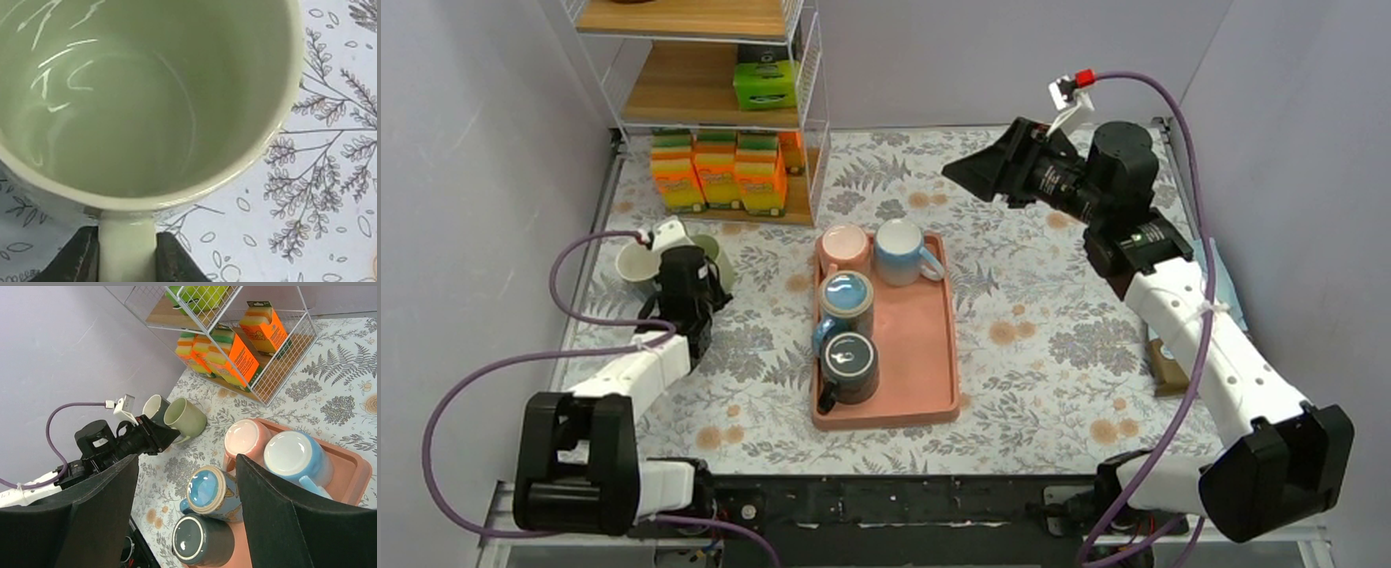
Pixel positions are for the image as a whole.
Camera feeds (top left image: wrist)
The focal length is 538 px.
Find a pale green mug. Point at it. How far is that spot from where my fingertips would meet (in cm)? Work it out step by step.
Where the fingertips would meet: at (127, 244), depth ≈ 14.9 cm
Pale green mug: at (120, 39), depth ≈ 17.7 cm
Forward = object depth - fingertip depth = 17.7 - 14.9 = 2.8 cm
Right of the fingertips ≈ -0.3 cm
Down from the fingertips ≈ -6.5 cm
Distance = √(forward² + right² + down²) = √(2.8² + (-0.3)² + (-6.5)²) = 7.1 cm
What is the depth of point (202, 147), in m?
0.167
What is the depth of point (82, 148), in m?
0.182
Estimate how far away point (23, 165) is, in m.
0.117
